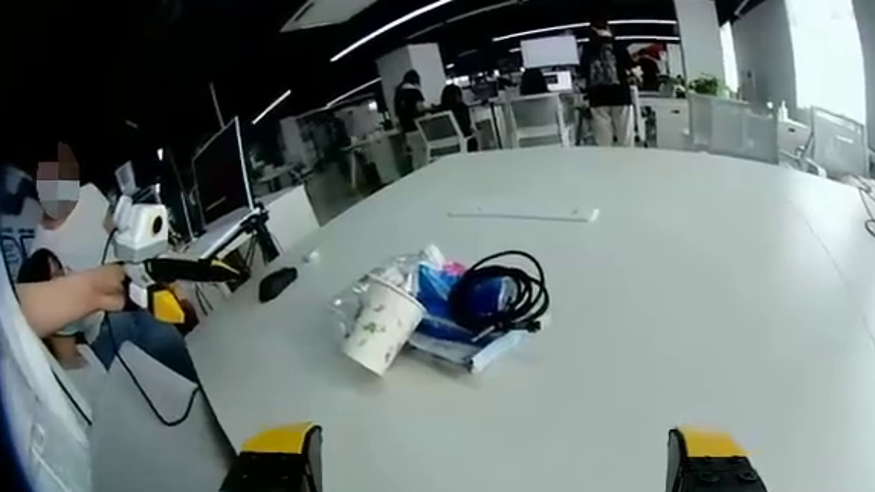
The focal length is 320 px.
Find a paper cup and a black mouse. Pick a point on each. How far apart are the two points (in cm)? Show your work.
Paper cup: at (391, 312), depth ~ 30.1 cm
Black mouse: at (275, 281), depth ~ 54.0 cm
Gap across the image ~ 32.9 cm
Depth gap = 54.0 - 30.1 = 23.9 cm
Straight-line distance = sqrt(gap across the image**2 + depth gap**2) = sqrt(32.9**2 + 23.9**2) = 40.7 cm
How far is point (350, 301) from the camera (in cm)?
35.6
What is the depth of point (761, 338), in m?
0.24
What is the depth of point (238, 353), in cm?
40.4
